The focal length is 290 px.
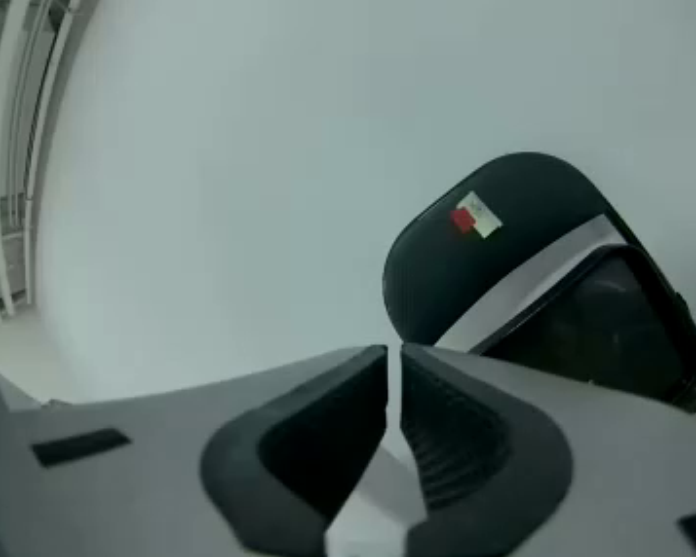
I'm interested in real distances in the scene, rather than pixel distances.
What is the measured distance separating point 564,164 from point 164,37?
1236 millimetres

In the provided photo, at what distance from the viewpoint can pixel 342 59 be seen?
53.3 centimetres

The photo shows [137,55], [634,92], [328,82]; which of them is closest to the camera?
[634,92]

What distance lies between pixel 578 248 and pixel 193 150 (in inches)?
41.23

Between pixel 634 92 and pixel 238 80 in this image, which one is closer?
pixel 634 92

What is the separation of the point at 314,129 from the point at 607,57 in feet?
2.144

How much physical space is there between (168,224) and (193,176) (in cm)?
18.9

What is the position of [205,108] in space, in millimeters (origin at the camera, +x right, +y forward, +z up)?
(-435, 734, 474)

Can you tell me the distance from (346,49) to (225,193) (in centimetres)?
52.4

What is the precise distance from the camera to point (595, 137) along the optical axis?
40.0 cm

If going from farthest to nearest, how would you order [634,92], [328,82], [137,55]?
[137,55] > [328,82] > [634,92]

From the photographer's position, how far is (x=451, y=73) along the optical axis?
46.0 cm

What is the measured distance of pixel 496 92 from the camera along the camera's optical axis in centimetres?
44.3

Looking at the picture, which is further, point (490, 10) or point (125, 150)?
point (125, 150)

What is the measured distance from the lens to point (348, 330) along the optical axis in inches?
31.81

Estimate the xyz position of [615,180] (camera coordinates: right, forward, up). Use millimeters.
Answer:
(520, 416, 163)

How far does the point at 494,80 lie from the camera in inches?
17.14

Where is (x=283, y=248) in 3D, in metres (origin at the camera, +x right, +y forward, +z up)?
(-0.173, 0.791, 0.077)

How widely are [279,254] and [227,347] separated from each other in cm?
42.2

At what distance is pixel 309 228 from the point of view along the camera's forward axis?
734 mm

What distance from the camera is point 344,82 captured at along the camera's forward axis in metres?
0.554

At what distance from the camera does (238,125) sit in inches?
28.02

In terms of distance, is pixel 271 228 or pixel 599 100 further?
pixel 271 228
